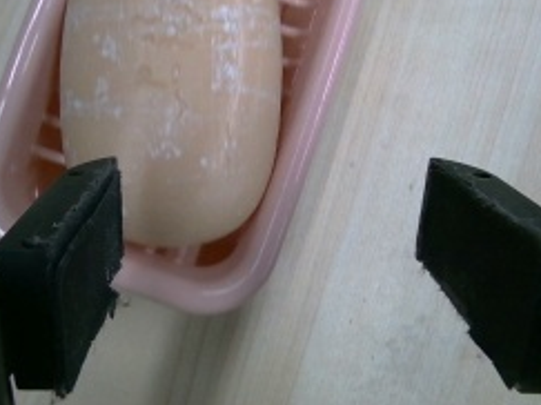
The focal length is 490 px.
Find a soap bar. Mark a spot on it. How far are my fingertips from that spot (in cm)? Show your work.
Where the fingertips would meet: at (270, 192), depth ≈ 11.4 cm
Soap bar: at (172, 36), depth ≈ 11.7 cm
Ahead = object depth − fingertip depth = 11.7 − 11.4 = 0.3 cm
Right of the fingertips ≈ -2.3 cm
Down from the fingertips ≈ -3.7 cm
Total distance = √(ahead² + right² + down²) = √(0.3² + (-2.3)² + (-3.7)²) = 4.4 cm
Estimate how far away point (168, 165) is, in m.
0.116
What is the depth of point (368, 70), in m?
0.163
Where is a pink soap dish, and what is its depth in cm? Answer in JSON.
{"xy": [201, 279], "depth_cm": 12.6}
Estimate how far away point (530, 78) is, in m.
0.165
